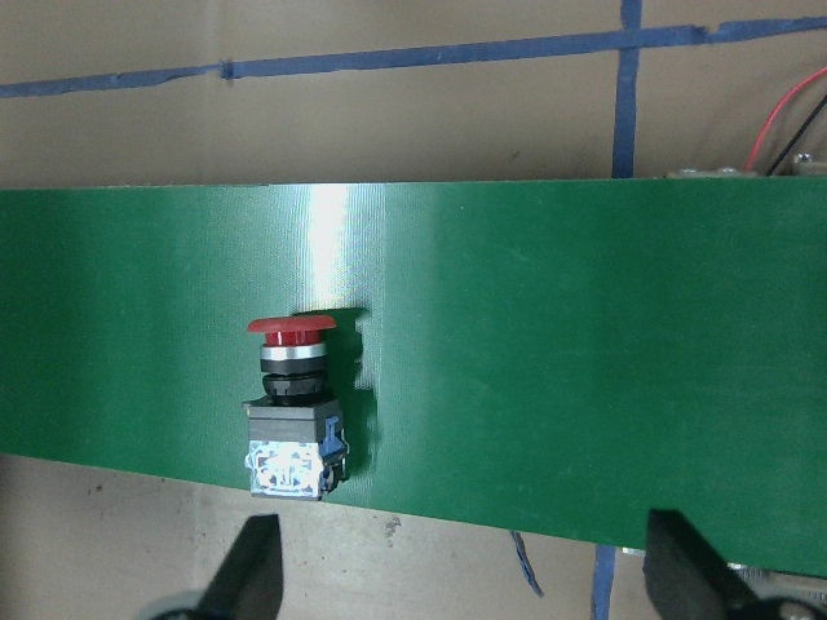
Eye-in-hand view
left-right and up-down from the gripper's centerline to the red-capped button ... left 7.2 cm, up 3.6 cm
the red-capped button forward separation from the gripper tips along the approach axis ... 11.5 cm
